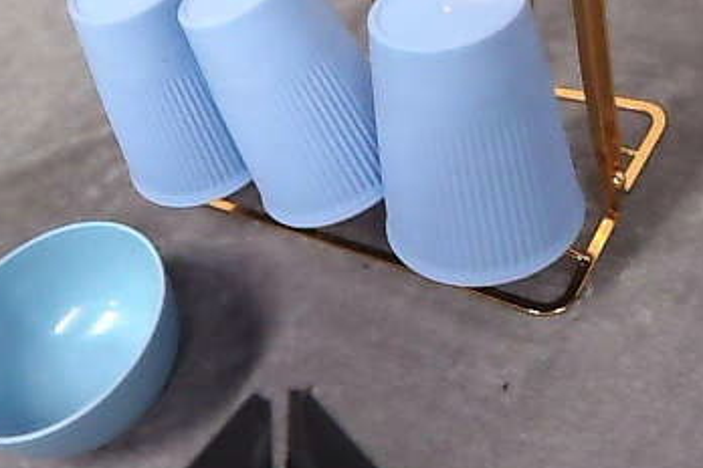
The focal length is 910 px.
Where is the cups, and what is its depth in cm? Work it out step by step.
Position in the image: (471, 126)
Opposite edges: (378, 133), (559, 115)
Apparent span = √((559 - 378)² + (133 - 115)²) = 182 px
Real span ≈ 6.6 cm
Distance from the camera = focal length × real span / apparent span = 910 × 6.6 / 182 = 33.0 cm
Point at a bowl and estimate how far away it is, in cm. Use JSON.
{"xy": [53, 335], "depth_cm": 47.1}
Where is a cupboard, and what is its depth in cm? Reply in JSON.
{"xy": [578, 27], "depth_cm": 34.4}
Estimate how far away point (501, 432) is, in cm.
36.6
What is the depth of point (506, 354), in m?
0.388
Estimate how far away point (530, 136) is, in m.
0.326
